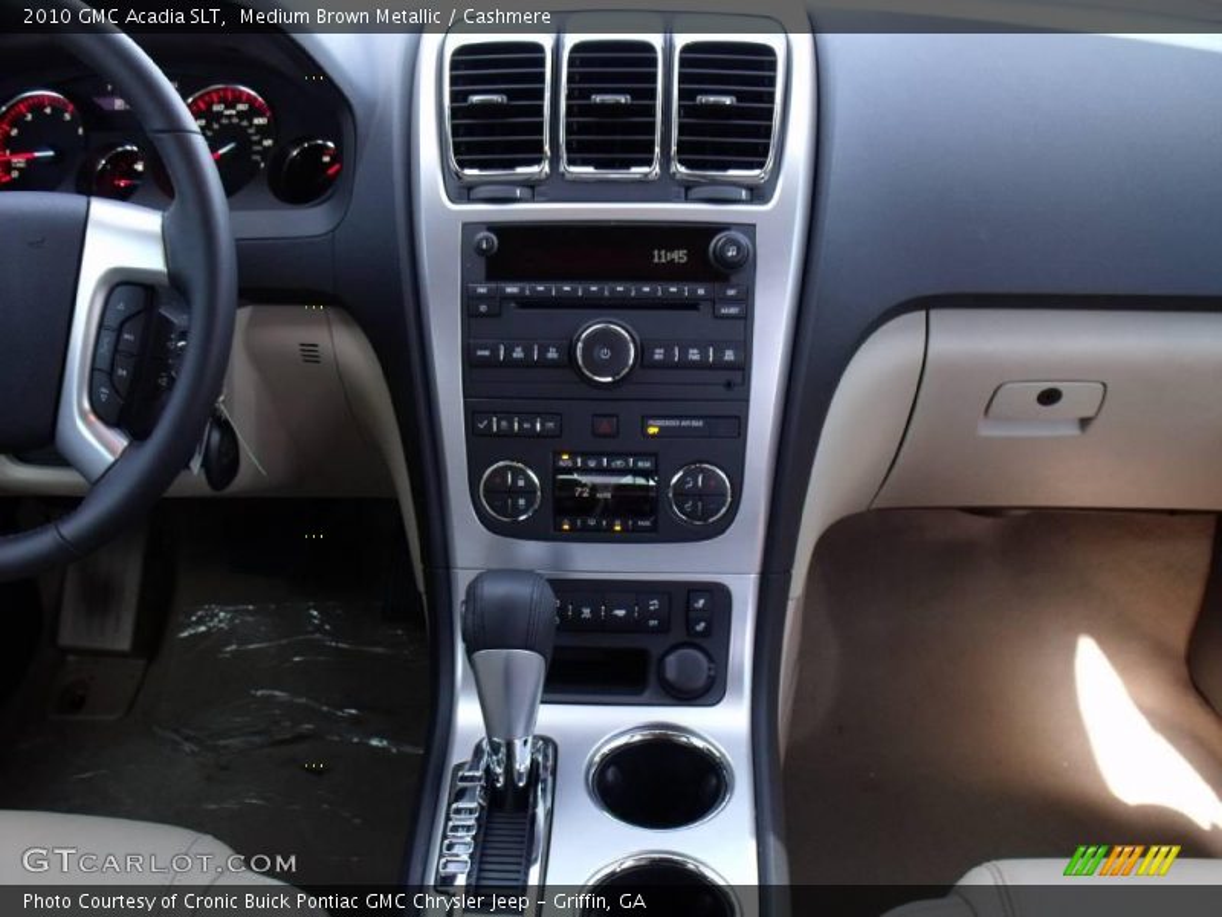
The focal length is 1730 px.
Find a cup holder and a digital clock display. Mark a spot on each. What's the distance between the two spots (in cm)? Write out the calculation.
Cup holder: at (660, 778), depth ≈ 116.8 cm
Digital clock display: at (602, 254), depth ≈ 112.3 cm
Difference across the image ≈ 35.1 cm
Depth difference = 116.8 - 112.3 = 4.5 cm
Distance = √(difference across the image² + depth difference²) = √(35.1² + 4.5²) = 35.4 cm
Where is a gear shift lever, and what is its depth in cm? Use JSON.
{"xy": [509, 661], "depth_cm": 104.0}
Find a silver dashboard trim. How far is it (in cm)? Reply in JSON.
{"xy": [766, 326], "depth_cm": 112.6}
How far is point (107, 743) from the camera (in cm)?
149.3
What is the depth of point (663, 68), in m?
1.103
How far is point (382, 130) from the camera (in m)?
1.138
